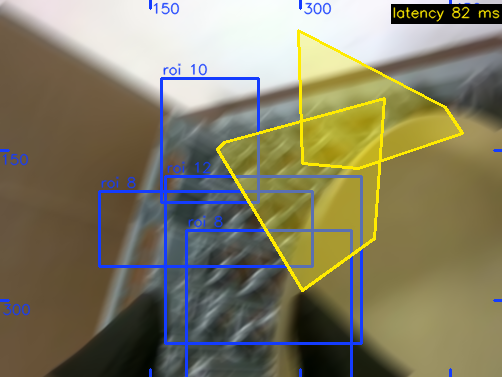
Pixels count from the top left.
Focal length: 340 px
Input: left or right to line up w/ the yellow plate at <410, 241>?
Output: Right.
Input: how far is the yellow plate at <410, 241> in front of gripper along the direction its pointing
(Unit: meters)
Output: About 0.042 metres.
